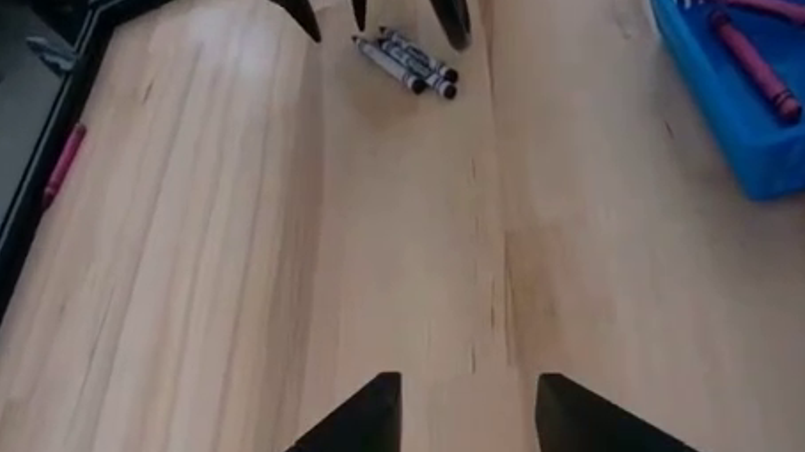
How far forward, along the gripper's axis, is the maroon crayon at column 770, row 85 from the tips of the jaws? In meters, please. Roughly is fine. That'd be 0.18m.
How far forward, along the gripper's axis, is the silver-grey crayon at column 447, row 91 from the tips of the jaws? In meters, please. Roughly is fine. That'd be 0.28m.
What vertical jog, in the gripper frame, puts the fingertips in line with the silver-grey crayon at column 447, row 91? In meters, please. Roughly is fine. It's 0.06m up.
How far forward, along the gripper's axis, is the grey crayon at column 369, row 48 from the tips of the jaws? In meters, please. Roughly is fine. That'd be 0.34m.
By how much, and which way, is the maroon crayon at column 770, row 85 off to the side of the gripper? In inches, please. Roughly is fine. Approximately 6in to the right.
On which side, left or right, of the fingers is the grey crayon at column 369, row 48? I'm going with left.
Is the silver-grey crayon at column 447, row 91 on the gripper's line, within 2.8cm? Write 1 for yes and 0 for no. 0
